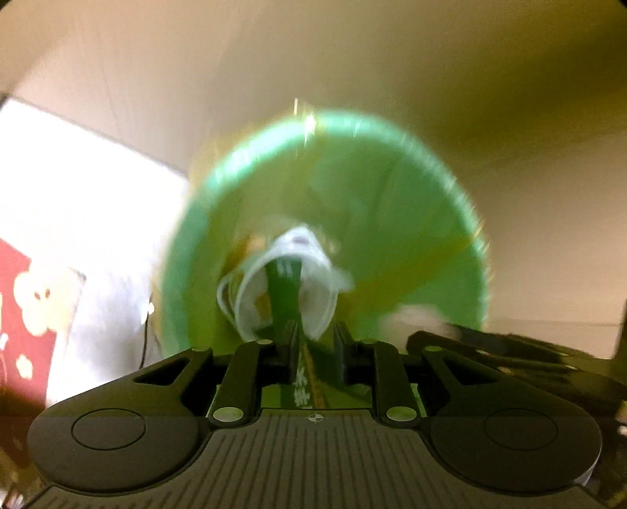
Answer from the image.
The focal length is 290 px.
Operator: Would the point at 505,388 be farther from the viewpoint than the point at 288,497? Yes or no?
Robot: yes
Operator: Estimate the real-world distance between the point at 288,497 and the point at 365,441.
Robot: 2.0 centimetres
Operator: the point at 365,441 further from lens than the point at 266,347
Yes or no?
Robot: no
Operator: Please tell me whether the point at 389,394 or the point at 391,40 is farther from the camera.
Robot: the point at 391,40
Operator: Checking: how far is the point at 391,40 from the point at 402,394?
Robot: 21.2 centimetres
